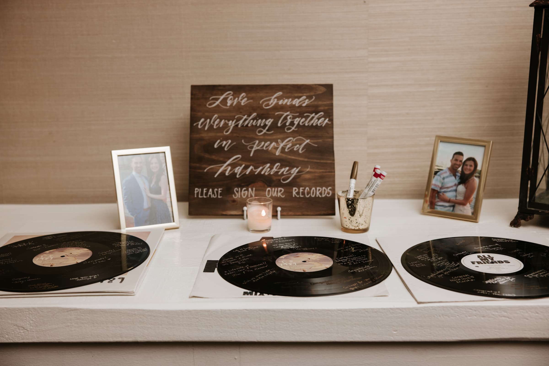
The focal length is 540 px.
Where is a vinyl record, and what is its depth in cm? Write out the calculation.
Pixel: (305, 266)
Opposite edges: (217, 266), (392, 266)
Size in pixels = 392 - 217 = 175 px
True size ≈ 29.2 cm
Depth = focal length × true size / size in pixels = 540 × 29.2 / 175 = 90.1 cm
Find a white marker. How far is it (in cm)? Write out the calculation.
Pixel: (352, 180)
Opposite edges: (349, 197), (356, 161)
Size in pixels = √((356 - 349)² + (197 - 161)²) = 37 px
True size ≈ 7.4 cm
Depth = focal length × true size / size in pixels = 540 × 7.4 / 37 = 108.0 cm
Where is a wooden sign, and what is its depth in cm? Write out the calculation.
Pixel: (261, 148)
Opposite edges: (191, 149), (332, 147)
Size in pixels = √((332 - 191)² + (149 - 147)²) = 141 px
True size ≈ 30.8 cm
Depth = focal length × true size / size in pixels = 540 × 30.8 / 141 = 118.0 cm
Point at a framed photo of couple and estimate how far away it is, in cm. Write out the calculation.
Pixel: (457, 177)
Opposite edges: (448, 216), (466, 139)
Size in pixels = √((466 - 448)² + (216 - 139)²) = 79 px
True size ≈ 16.8 cm
Depth = focal length × true size / size in pixels = 540 × 16.8 / 79 = 114.8 cm
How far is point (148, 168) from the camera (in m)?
1.125
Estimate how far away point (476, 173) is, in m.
1.144
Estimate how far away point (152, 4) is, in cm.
122.7
